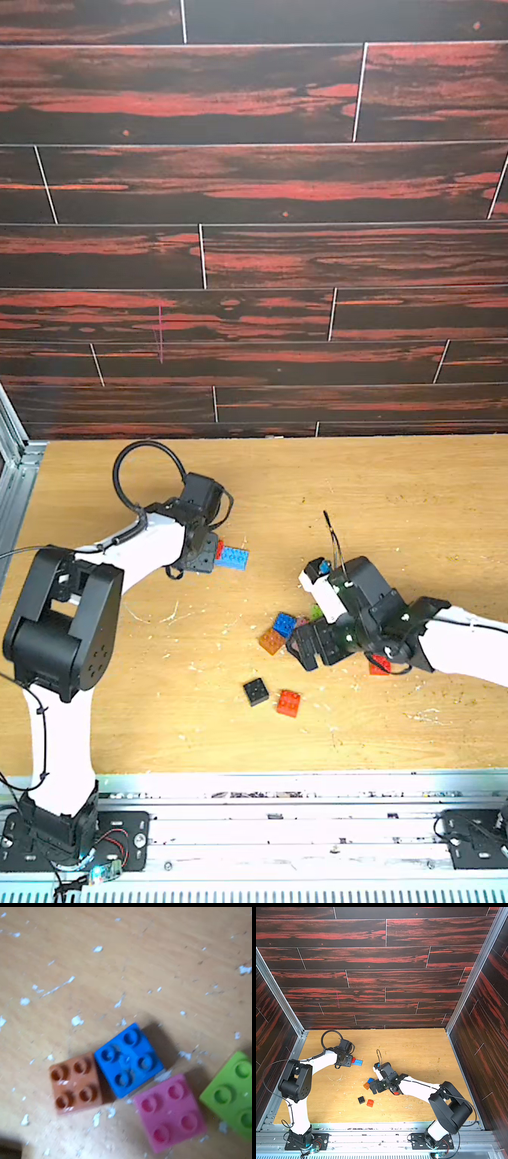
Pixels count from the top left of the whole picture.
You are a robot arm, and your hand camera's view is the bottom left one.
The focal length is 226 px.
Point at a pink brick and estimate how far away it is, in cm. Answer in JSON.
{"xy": [170, 1112], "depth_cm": 12.3}
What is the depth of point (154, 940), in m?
0.159
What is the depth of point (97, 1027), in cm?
16.2
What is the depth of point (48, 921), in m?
0.184
